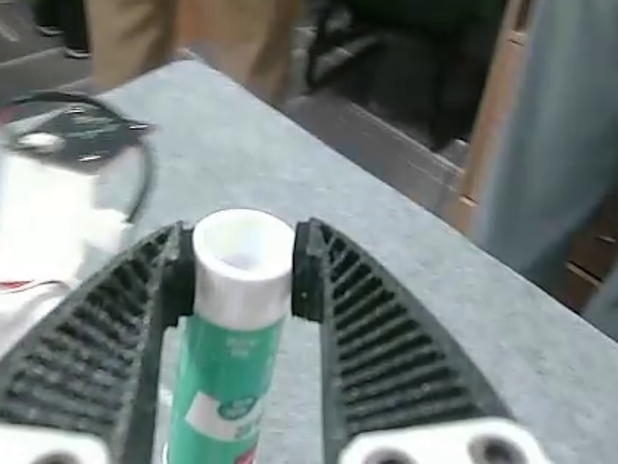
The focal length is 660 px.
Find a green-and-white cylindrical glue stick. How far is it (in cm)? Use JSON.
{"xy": [230, 349], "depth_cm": 13.0}
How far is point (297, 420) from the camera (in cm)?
41.0
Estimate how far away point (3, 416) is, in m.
0.081
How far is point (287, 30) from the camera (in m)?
1.001
